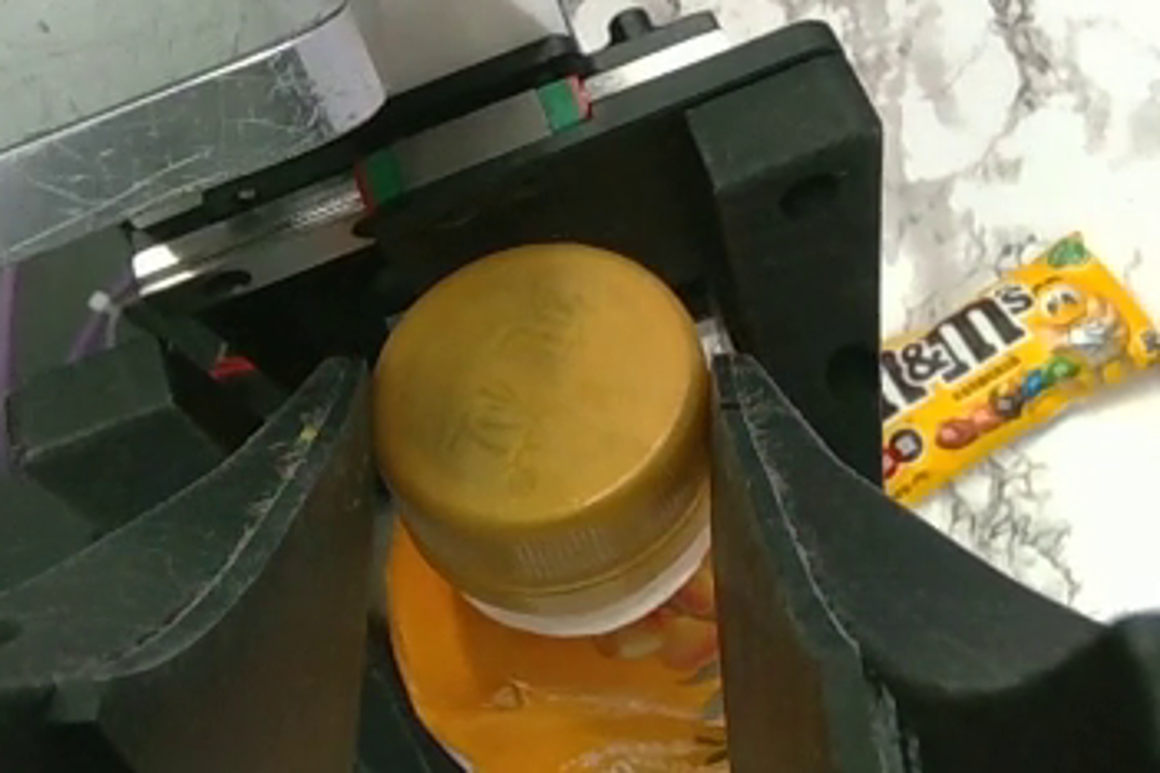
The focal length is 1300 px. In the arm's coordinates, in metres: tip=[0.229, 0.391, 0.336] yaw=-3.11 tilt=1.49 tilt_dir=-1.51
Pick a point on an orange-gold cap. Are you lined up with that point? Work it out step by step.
Orange-gold cap: at (543, 384)
Going straight down, the gripper lands at: (547, 389)
Offset right in the image: about 0.000 m
Offset up in the image: about -0.001 m
Image right, in the arm's axes = (cos(yaw), sin(yaw)) = (cos(-3.11), sin(-3.11)) = (-1.000, -0.032)
Image up, in the arm's axes = (-sin(yaw), cos(yaw)) = (0.032, -1.000)
Move = offset right * image right + offset up * image up = 0.000 * (-1.000, -0.032) + (-0.001) * (0.032, -1.000) = (0.000, 0.001) m
Goal = tip + move = (0.229, 0.391) + (0.000, 0.001) = (0.229, 0.392) m
Distance to move = sqrt(0.000^2 + 0.001^2) = 0.001 m
Lined up (within 0.02 m)? 0.001 < 0.02, so yes
